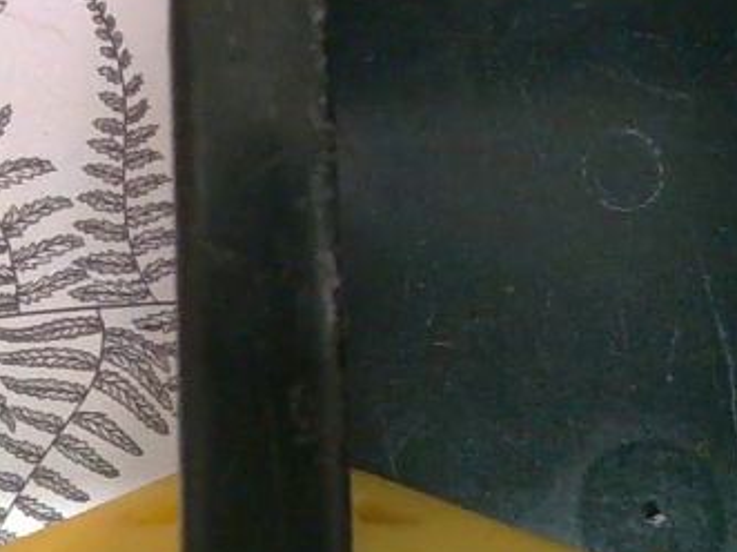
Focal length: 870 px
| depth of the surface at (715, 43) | 13.7 centimeters |
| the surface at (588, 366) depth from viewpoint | 13.2 centimeters |
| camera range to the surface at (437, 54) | 12.9 centimeters |
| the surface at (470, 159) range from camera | 13.0 centimeters |
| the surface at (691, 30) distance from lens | 13.6 centimeters |
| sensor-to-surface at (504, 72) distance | 13.1 centimeters |
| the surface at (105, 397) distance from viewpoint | 12.8 centimeters |
